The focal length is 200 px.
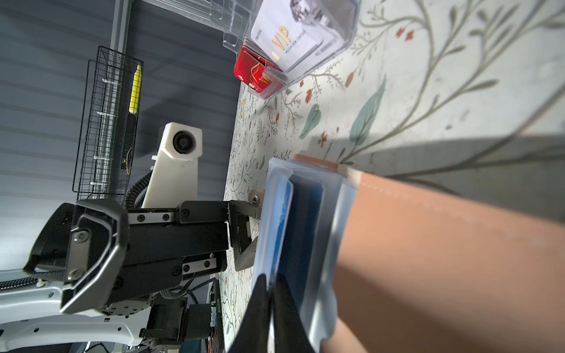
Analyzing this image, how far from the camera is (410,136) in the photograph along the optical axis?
0.078 metres

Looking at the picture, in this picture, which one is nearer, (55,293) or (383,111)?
(383,111)

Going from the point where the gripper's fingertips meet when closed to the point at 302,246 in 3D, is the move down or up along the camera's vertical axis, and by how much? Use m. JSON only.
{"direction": "up", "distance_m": 0.018}

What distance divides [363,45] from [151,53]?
734 millimetres

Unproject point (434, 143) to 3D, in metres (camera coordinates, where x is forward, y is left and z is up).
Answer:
(0.069, -0.057, 0.009)

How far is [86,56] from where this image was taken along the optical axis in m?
0.569

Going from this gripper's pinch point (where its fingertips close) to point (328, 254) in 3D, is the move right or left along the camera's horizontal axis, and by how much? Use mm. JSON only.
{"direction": "right", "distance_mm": 27}

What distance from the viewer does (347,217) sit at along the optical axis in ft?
0.285

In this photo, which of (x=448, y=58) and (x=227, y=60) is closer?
(x=448, y=58)

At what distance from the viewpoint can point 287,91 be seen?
22.4 centimetres

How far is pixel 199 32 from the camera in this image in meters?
0.664

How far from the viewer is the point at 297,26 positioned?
0.137 meters

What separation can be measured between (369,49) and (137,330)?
516 millimetres

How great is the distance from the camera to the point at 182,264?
0.598ft

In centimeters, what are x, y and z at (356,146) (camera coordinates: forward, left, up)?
(10.6, -4.5, 1.3)

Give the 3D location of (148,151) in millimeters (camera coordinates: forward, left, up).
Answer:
(650, 404, 63)

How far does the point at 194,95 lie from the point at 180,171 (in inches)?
22.08

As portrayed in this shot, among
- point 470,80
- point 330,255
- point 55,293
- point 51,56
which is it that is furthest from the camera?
point 51,56

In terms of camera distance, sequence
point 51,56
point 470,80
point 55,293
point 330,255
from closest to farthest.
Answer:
point 470,80
point 330,255
point 55,293
point 51,56

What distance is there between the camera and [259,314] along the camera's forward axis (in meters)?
0.068

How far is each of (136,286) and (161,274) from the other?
0.017 meters

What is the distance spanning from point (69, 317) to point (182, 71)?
63.5cm

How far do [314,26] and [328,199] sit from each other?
0.106m

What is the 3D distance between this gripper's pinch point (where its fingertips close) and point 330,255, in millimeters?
32

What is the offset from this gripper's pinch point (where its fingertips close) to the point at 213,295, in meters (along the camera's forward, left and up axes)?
(0.422, 0.151, -0.251)

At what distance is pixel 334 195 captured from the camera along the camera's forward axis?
91mm

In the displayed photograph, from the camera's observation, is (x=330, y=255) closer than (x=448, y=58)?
No
